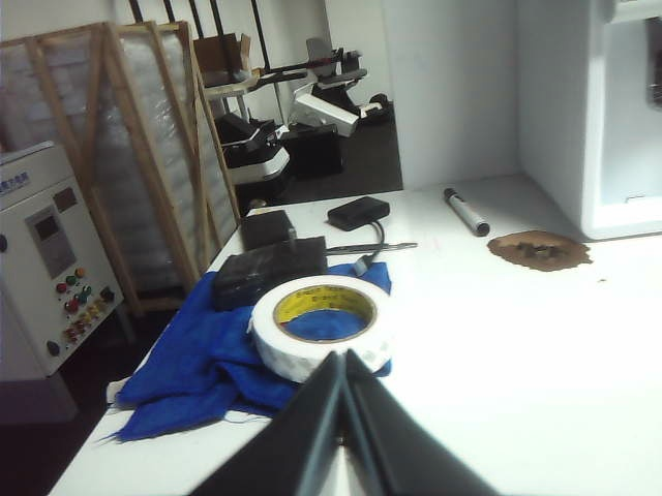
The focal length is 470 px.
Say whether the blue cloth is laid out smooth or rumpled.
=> Rumpled
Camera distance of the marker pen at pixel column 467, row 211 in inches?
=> 22.5 in, roughly.
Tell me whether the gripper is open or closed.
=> The gripper looks closed, with its dark fingers together.
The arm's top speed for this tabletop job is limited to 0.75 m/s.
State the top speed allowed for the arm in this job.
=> The arm's top speed is limited to 0.75 m/s.
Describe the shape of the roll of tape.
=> A round ring
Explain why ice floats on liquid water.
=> Ice floats because it is less dense than liquid water.
